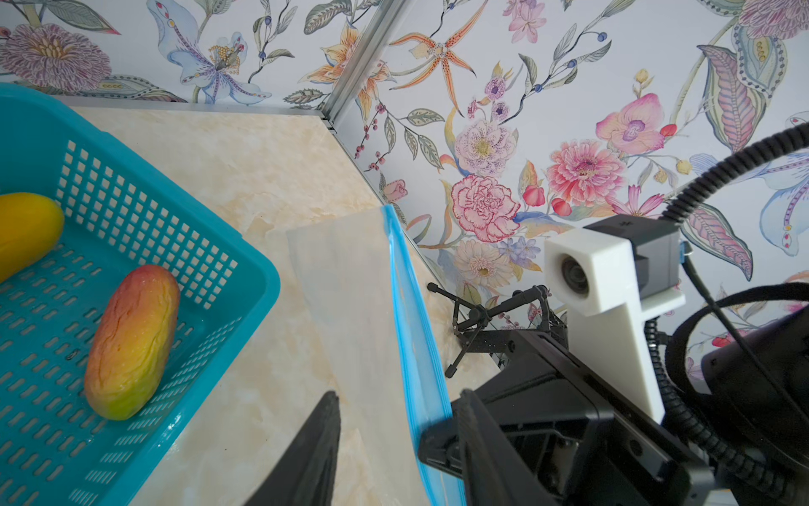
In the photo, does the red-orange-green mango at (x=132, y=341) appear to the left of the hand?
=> Yes
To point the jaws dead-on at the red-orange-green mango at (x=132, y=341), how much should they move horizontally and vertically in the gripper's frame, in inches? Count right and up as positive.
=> -8.5, -3.1
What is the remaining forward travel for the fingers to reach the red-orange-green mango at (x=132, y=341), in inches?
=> 4.3
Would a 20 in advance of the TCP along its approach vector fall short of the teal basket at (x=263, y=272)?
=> No
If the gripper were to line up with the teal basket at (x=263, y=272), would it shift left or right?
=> left
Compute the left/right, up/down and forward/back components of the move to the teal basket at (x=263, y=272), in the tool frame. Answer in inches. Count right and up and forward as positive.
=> -5.2, -2.2, 6.7
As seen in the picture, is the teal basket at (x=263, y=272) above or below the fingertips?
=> Above
